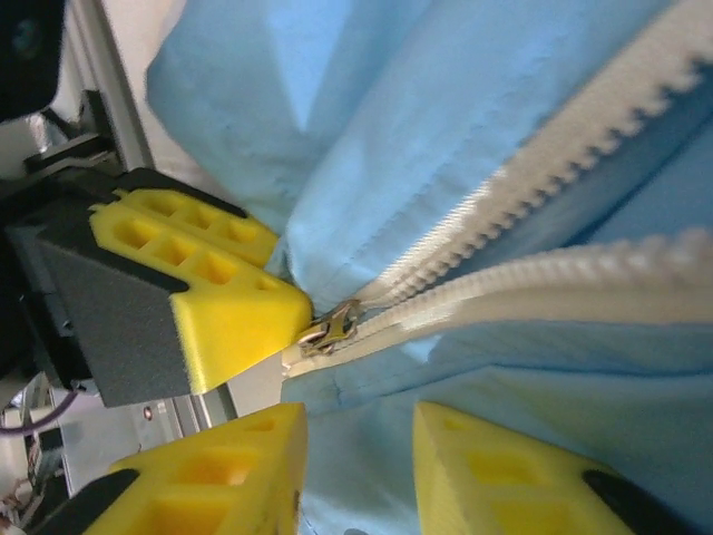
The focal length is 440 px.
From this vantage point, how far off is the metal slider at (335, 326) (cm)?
12.2 centimetres
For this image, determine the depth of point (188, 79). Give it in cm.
12.6 centimetres
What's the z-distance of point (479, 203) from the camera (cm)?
8.1 centimetres
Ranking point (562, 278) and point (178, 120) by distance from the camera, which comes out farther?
Point (178, 120)
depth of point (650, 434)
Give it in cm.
6.5 centimetres
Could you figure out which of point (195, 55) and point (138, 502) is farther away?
Point (195, 55)
